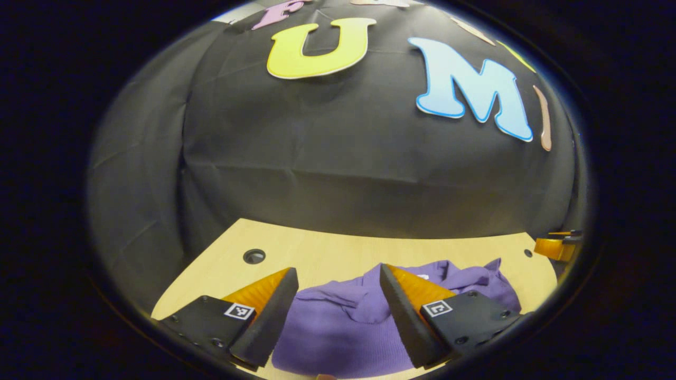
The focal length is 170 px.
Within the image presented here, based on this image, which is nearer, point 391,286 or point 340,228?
point 391,286

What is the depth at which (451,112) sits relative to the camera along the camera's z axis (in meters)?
0.282

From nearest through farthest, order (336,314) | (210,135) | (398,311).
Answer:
(398,311) < (336,314) < (210,135)

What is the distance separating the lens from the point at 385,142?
1.149 feet

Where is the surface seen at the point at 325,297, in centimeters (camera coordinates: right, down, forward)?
(-2.1, 19.9, 23.5)

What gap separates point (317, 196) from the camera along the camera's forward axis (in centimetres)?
45.0

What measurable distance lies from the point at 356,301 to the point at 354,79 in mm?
504

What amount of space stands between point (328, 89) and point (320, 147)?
6.57 inches

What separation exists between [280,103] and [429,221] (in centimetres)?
53.6

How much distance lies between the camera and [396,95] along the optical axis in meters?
0.296

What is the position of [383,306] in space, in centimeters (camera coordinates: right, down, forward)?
(7.7, 21.7, 22.0)

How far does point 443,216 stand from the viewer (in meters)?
0.397

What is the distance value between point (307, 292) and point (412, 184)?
1.145 feet

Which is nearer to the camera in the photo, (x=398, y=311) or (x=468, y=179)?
(x=398, y=311)

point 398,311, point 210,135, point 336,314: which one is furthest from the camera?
point 210,135

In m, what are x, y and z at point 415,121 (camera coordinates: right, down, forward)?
(0.174, -0.184, 0.318)

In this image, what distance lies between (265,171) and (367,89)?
0.361 metres

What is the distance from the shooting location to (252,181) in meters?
0.468

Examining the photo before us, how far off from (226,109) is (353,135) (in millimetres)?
396

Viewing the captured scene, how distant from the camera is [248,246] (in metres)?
0.385

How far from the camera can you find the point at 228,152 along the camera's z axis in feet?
1.432

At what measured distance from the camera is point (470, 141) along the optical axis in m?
0.303
